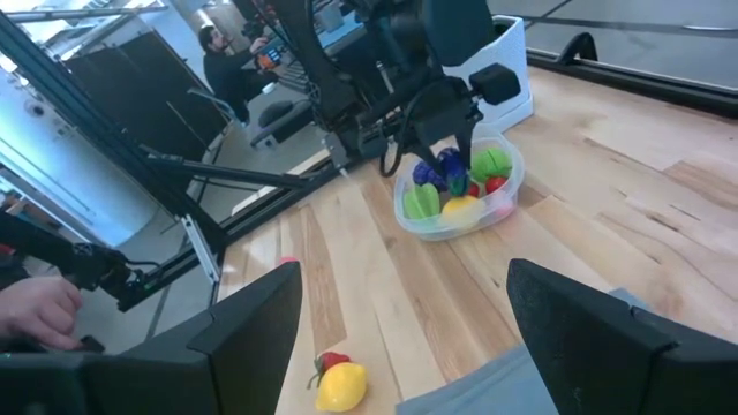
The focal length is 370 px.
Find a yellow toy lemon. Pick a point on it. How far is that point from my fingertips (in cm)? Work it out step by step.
Where the fingertips would meet: at (406, 272), depth ~ 10.9 cm
Yellow toy lemon: at (341, 390), depth ~ 35.5 cm
Forward = object depth - fingertip depth = 35.5 - 10.9 = 24.6 cm
Right of the fingertips ~ -3.8 cm
Down from the fingertips ~ 15.5 cm
Total distance = sqrt(forward**2 + right**2 + down**2) = sqrt(24.6**2 + (-3.8)**2 + 15.5**2) = 29.3 cm
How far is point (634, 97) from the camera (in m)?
0.500
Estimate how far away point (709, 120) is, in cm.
41.2
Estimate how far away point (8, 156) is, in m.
3.294
